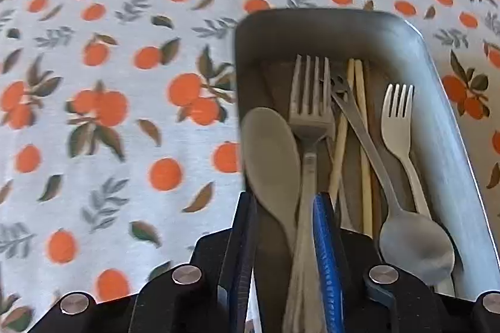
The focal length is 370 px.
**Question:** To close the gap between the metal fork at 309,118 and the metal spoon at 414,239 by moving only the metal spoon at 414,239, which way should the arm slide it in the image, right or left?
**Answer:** left

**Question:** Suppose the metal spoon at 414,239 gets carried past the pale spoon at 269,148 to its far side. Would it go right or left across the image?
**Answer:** left

